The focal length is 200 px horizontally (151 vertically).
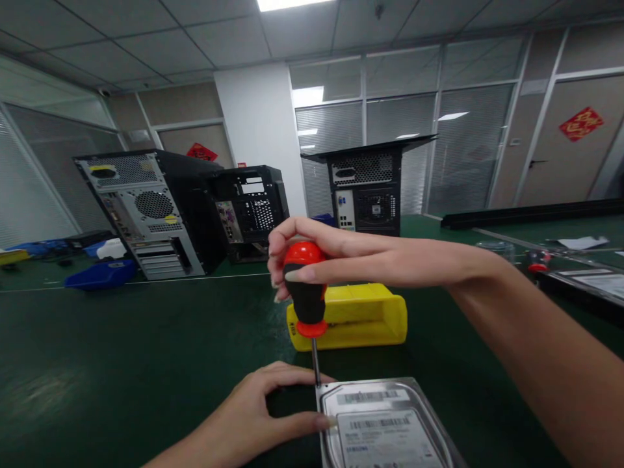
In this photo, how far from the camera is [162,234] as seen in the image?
0.501 meters

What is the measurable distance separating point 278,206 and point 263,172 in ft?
0.390

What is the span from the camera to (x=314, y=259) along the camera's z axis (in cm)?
13.9

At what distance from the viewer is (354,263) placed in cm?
11.0

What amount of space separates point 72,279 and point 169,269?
27.3 cm

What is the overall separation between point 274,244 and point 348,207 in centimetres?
43.7

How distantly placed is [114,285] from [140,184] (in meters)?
0.378

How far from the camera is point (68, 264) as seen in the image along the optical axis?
2.658 ft

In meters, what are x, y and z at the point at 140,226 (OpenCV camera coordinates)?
(-0.435, -0.025, 0.487)

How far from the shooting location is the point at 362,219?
54.5 cm

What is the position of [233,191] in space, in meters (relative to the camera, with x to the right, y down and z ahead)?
(-0.292, -0.208, 0.732)

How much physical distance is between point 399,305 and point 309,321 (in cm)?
15.2

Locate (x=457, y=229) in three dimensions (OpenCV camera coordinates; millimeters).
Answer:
(545, -24, 797)

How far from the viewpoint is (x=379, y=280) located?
104 millimetres

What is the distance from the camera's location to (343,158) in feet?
1.609

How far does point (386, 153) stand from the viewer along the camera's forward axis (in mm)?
468

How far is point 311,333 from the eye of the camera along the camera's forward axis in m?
0.166

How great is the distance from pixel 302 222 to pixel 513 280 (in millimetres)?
126
